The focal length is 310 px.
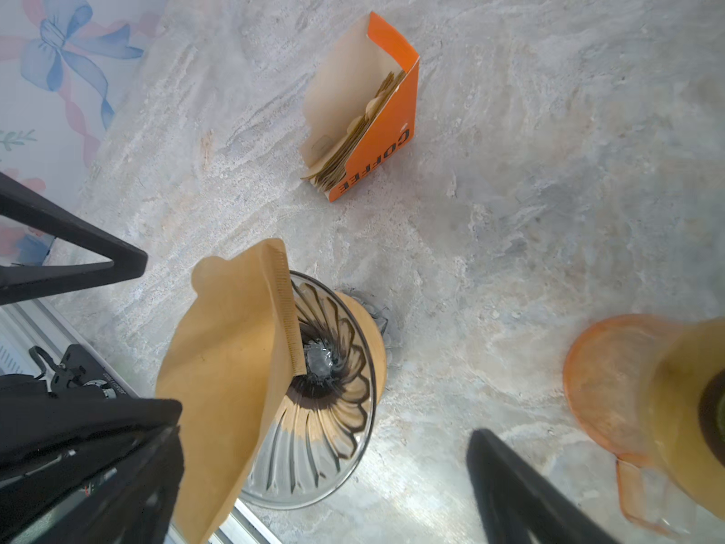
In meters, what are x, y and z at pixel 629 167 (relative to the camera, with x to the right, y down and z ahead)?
(0.228, -0.085, 0.293)

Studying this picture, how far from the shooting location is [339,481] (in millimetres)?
139

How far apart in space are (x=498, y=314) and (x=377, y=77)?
223 millimetres

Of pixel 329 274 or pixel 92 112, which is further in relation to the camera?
pixel 92 112

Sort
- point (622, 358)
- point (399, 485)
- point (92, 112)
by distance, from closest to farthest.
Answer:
point (622, 358), point (399, 485), point (92, 112)

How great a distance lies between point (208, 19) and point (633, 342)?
2.014ft

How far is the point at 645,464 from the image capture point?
0.24 metres

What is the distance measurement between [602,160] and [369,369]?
0.960 ft

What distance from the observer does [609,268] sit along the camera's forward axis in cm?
28.6

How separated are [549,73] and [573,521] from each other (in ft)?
1.19

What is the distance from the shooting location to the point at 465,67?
33.5cm

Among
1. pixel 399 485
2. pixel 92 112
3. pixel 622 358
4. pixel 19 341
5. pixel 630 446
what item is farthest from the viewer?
pixel 92 112

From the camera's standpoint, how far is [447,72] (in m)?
0.34

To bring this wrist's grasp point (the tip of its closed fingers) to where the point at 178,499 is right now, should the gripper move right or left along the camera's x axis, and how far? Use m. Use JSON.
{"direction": "left", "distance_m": 0.056}

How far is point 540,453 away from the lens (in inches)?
10.89

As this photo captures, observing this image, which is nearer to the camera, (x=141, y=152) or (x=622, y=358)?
(x=622, y=358)

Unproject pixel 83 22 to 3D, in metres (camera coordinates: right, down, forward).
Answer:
(-0.426, -0.357, 0.415)

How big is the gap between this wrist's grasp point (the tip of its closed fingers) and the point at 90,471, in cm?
7.2

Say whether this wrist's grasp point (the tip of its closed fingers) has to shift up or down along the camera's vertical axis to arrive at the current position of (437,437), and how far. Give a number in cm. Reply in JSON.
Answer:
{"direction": "down", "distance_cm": 9.3}

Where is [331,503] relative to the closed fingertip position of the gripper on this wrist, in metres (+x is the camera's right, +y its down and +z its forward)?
(-0.019, 0.166, 0.208)

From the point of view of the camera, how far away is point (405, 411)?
11.84 inches

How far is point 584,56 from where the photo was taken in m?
0.31

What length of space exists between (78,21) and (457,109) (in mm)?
564

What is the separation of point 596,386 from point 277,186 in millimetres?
358

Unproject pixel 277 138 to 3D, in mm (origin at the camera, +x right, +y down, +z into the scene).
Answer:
(-109, -157, 372)

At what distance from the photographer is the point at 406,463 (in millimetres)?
294

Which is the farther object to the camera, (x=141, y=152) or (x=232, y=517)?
(x=141, y=152)
